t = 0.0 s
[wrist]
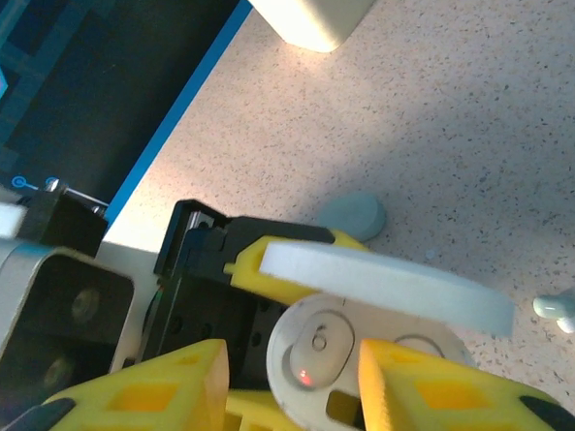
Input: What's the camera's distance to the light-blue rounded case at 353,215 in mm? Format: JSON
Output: {"value_mm": 324}
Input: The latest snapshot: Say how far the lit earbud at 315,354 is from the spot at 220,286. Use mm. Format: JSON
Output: {"value_mm": 60}
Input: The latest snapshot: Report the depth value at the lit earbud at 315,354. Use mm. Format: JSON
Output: {"value_mm": 108}
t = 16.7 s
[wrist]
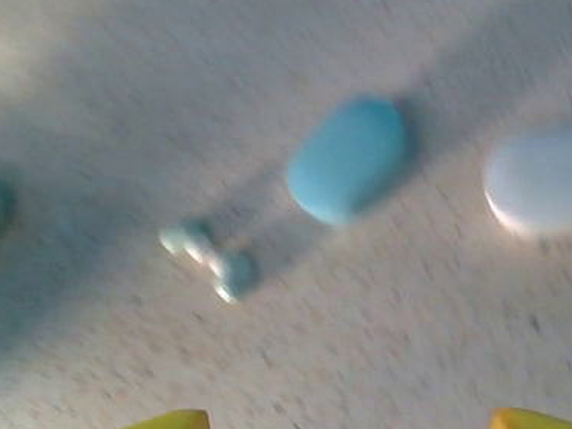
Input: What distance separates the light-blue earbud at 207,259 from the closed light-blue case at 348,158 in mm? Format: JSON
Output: {"value_mm": 88}
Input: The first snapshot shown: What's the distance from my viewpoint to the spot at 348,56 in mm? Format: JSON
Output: {"value_mm": 435}
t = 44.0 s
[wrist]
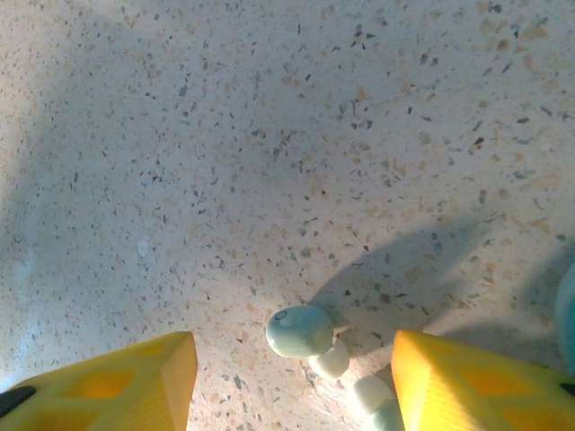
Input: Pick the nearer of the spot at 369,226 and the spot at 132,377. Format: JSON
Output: {"value": "spot at 132,377"}
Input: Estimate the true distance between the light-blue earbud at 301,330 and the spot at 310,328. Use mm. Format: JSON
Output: {"value_mm": 3}
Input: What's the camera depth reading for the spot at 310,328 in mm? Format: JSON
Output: {"value_mm": 103}
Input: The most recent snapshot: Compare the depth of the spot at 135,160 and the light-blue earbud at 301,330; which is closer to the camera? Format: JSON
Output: {"value": "light-blue earbud at 301,330"}
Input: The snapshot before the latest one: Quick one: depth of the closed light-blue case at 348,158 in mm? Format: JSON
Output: {"value_mm": 257}
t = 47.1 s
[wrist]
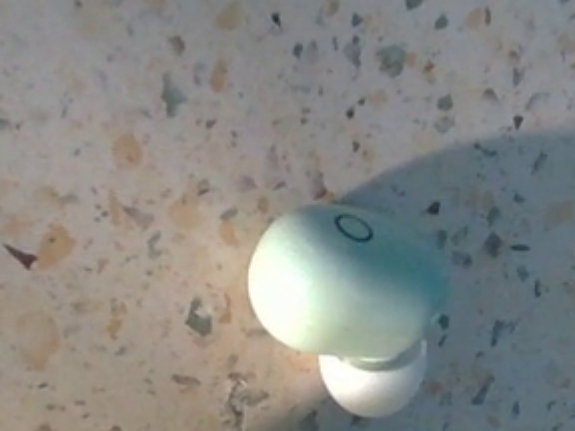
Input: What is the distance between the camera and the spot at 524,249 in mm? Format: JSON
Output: {"value_mm": 104}
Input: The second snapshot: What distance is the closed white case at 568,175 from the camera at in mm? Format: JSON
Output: {"value_mm": 213}
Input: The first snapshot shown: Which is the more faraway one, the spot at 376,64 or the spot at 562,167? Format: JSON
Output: {"value": "spot at 376,64"}
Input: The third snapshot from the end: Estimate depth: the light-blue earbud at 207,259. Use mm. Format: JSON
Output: {"value_mm": 295}
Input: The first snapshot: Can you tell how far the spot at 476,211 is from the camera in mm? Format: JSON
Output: {"value_mm": 290}
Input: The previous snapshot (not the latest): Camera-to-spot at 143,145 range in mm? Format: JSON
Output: {"value_mm": 158}
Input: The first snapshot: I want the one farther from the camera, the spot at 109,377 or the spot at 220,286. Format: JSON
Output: {"value": "spot at 220,286"}
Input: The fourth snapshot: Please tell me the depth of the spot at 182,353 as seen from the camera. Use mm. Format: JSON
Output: {"value_mm": 84}
